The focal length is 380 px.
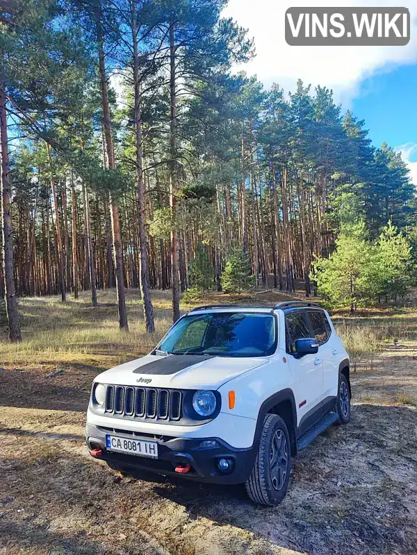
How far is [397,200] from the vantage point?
49.9m

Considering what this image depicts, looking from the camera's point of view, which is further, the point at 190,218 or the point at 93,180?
the point at 190,218

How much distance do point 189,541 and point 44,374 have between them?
7.39 metres

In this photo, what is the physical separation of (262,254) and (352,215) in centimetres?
1472

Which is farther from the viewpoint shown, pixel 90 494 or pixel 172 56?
pixel 172 56

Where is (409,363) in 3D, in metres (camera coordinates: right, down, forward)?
(5.42, 2.34, 10.23)

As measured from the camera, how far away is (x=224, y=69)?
17.5m

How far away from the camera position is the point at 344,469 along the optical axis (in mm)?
4156

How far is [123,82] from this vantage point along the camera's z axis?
17469mm

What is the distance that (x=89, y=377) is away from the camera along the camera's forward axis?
9102 mm

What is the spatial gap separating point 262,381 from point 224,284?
25238 millimetres

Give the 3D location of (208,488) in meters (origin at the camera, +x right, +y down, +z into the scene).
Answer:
(0.00, 2.04, 3.66)

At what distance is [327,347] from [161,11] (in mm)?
14846

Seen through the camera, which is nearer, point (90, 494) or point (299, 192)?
point (90, 494)

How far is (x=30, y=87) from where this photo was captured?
34.4 ft

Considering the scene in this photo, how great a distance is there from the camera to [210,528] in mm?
3055

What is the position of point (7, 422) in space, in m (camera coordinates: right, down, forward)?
(-3.23, 2.33, 6.09)

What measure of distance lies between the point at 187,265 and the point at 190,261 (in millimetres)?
10472

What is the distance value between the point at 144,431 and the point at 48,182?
3441 cm

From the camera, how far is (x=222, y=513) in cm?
326

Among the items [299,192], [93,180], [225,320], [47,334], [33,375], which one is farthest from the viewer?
[299,192]

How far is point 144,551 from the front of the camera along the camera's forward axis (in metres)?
2.79

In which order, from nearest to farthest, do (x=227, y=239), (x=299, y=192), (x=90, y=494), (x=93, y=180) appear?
(x=90, y=494) → (x=93, y=180) → (x=227, y=239) → (x=299, y=192)
